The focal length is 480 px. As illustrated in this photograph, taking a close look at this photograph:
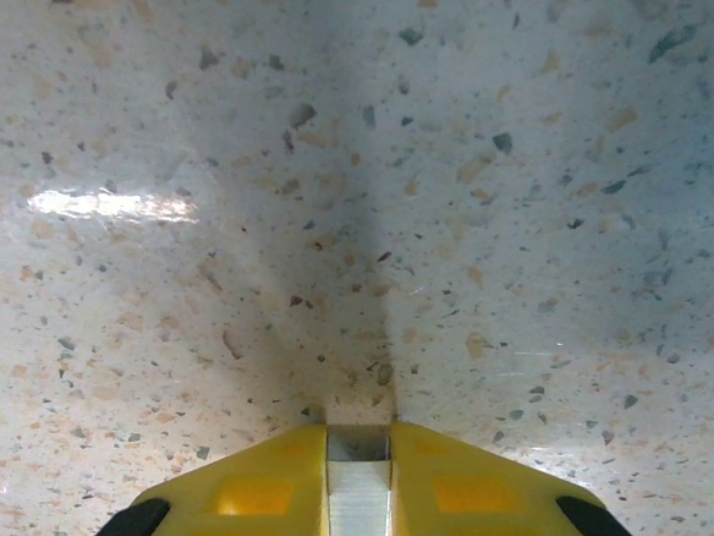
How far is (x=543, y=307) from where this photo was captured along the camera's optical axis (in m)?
0.08

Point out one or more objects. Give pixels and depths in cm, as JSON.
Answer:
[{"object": "single silver-grey staple strip", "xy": [360, 501], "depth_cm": 9.3}]

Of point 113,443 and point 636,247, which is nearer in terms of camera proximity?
point 636,247

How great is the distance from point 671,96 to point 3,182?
0.286 ft

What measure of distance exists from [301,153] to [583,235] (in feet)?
0.14

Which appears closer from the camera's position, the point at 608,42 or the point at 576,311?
the point at 608,42

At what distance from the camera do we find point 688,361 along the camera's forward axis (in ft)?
0.27

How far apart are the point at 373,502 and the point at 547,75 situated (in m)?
0.08

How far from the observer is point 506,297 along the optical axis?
0.246 feet

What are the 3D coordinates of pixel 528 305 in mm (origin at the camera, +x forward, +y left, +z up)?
(76, -27, -6)

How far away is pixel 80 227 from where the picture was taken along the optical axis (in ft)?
0.22

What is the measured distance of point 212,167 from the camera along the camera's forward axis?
0.206ft

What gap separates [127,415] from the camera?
88 mm

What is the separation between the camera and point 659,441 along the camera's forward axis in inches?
3.71

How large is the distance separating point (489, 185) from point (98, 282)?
5.9 centimetres

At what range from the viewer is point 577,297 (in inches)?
2.96

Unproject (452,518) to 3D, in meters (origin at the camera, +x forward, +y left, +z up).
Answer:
(0.059, -0.012, -0.031)
